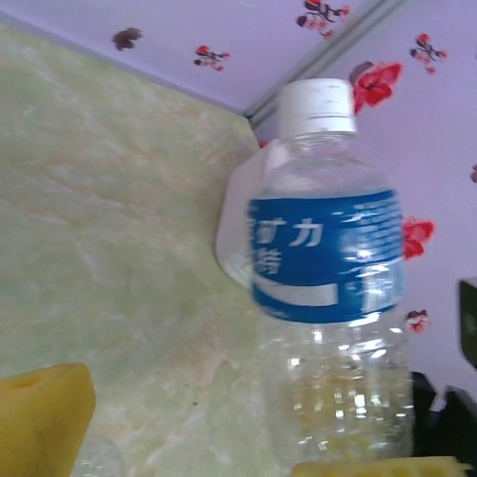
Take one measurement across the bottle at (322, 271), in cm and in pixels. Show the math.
Actual size ≈ 5.8 cm
Endpoints: (252, 276), (402, 267)
Apparent size = √((402 − 252)² + (276 − 267)²) = 150 px
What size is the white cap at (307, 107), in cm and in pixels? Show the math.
Actual size ≈ 2.9 cm
Endpoints: (280, 110), (353, 103)
Apparent size = √((353 − 280)² + (110 − 103)²) = 73 px
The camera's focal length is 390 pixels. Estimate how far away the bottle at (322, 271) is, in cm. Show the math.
Depth = focal length × actual size ÷ apparent size = 390 × 5.8 ÷ 150 = 15.1 cm
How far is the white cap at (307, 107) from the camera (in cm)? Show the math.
Depth = focal length × actual size ÷ apparent size = 390 × 2.9 ÷ 73 = 15.5 cm
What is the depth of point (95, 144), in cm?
42.7
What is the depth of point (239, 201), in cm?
51.1
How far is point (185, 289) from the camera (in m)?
0.425
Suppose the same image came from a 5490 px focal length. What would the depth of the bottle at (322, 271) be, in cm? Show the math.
Depth = focal length × actual size ÷ apparent size = 5490 × 5.8 ÷ 150 = 212.3 cm
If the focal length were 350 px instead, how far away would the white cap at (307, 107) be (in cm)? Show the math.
Depth = focal length × actual size ÷ apparent size = 350 × 2.9 ÷ 73 = 13.9 cm
